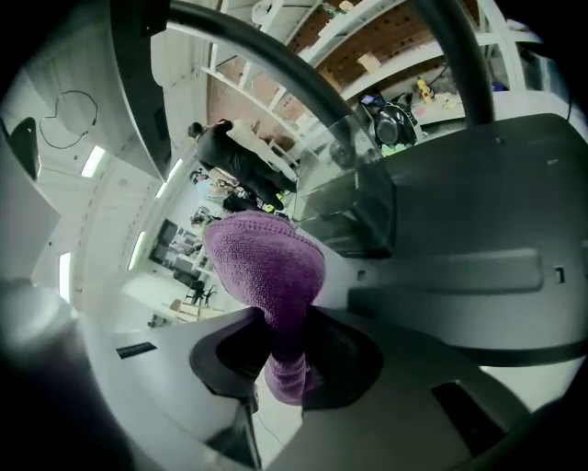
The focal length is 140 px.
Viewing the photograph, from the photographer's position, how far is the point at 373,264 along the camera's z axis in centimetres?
12.9

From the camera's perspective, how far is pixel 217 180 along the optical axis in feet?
6.256

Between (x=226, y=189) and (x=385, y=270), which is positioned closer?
(x=385, y=270)

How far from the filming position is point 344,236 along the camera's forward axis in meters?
0.119

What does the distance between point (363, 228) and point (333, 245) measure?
48 millimetres

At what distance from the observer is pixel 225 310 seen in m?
2.049

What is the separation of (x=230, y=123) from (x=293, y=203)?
1383 millimetres

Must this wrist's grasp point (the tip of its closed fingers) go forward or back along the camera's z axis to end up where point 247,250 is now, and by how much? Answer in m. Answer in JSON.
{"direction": "back", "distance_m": 0.027}

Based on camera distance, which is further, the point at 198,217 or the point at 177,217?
the point at 177,217

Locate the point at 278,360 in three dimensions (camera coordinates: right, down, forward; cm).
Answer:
(-0.9, 8.9, 8.1)

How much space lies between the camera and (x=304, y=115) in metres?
1.200

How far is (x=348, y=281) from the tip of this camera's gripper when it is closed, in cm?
7.8

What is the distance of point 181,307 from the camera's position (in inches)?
52.51

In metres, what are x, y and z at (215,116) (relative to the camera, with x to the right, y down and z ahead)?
(-1.772, -2.822, 2.408)

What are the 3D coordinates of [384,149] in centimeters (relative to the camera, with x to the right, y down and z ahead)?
(69.9, -65.7, 83.0)

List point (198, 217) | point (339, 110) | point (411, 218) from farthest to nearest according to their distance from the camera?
1. point (198, 217)
2. point (339, 110)
3. point (411, 218)

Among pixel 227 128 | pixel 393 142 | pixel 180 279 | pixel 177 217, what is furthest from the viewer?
pixel 177 217

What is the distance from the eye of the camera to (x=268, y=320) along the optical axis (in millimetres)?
76

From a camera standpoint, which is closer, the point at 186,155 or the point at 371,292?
the point at 371,292

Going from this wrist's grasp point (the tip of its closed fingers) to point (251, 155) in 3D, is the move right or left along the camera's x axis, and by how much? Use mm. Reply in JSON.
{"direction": "left", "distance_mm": 506}

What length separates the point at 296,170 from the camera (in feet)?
8.988

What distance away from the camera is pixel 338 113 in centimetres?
15.5

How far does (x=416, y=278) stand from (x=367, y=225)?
0.065 meters

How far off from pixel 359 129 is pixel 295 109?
8.051 ft

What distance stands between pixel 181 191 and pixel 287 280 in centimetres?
574.8

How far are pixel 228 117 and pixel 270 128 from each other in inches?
43.37

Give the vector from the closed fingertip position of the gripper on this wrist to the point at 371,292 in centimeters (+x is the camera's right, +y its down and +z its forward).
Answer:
(8.4, -0.1, 1.1)
